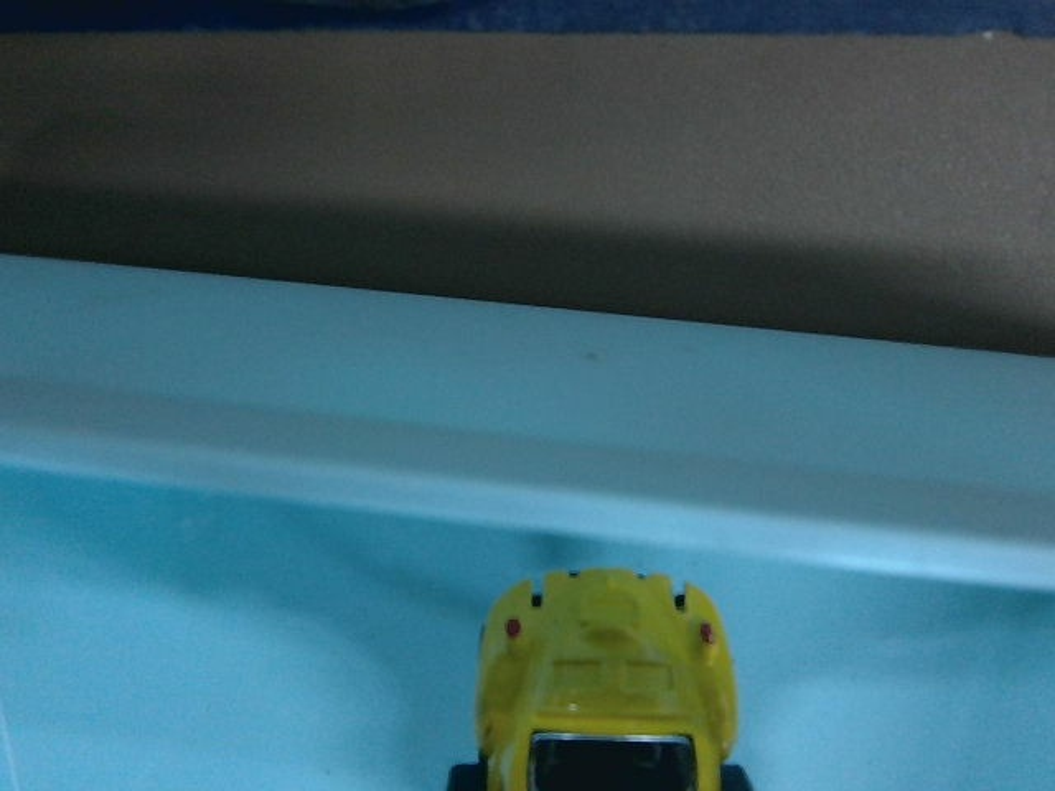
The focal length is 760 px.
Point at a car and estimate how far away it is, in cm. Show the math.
Pixel: (605, 684)
Edge pixels: (478, 679), (734, 679)
Apparent size = 734 - 478 = 256 px
True size ~ 4.5 cm
Depth = focal length * true size / apparent size = 760 * 4.5 / 256 = 13.4 cm
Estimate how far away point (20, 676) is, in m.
0.213
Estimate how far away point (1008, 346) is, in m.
0.161
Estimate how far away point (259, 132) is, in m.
0.160
